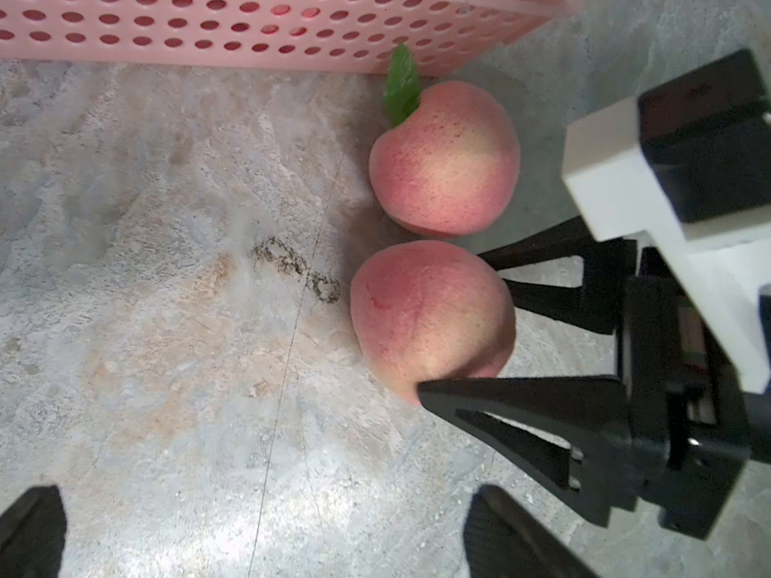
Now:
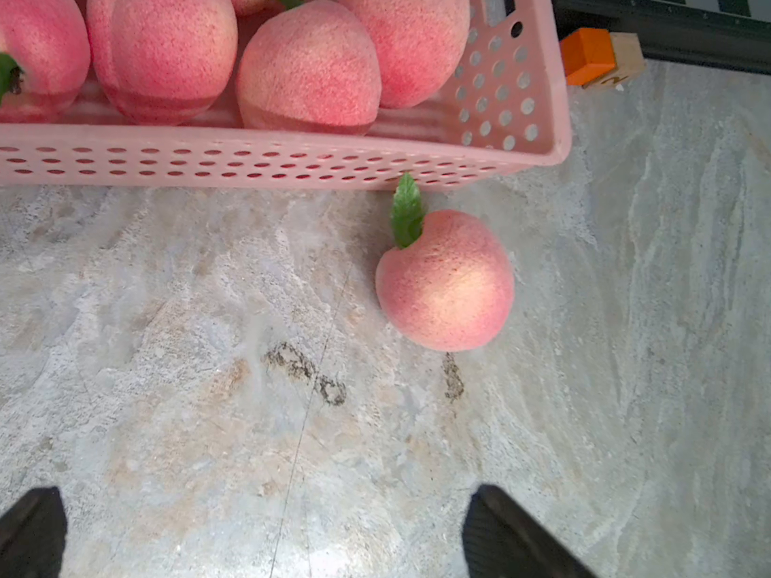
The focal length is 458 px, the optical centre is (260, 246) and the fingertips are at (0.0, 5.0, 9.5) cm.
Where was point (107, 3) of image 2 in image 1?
out of view
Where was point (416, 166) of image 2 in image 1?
[411, 32]
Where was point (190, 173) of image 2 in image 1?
[158, 39]
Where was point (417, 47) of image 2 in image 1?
out of view
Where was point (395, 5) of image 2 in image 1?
out of view
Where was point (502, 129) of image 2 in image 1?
out of view
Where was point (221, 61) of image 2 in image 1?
out of view
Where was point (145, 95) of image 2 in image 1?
out of view
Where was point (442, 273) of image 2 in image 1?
[443, 141]
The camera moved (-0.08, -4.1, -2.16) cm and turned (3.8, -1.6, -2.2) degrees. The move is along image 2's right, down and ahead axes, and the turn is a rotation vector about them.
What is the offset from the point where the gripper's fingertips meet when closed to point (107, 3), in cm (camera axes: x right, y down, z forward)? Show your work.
Match in image 1: out of view, so can't triangulate
Depth by eye ~ 21.5 cm
Right of the camera ~ -7.2 cm
Down from the camera ~ -10.7 cm
Offset = (right, down, depth) - fingertips = (-7.2, -10.7, 21.5) - (0.0, 5.0, 9.5) = (-7.2, -15.7, 12.0) cm
Would the fingertips close on that exact spot? no
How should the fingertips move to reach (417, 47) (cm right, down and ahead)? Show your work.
Match in image 1: out of view, so can't triangulate
Depth by eye ~ 24.9 cm
Right of the camera ~ 8.5 cm
Down from the camera ~ -10.2 cm
Offset = (right, down, depth) - fingertips = (8.5, -10.2, 24.9) - (0.0, 5.0, 9.5) = (8.5, -15.2, 15.4) cm
Would the fingertips close on that exact spot? no
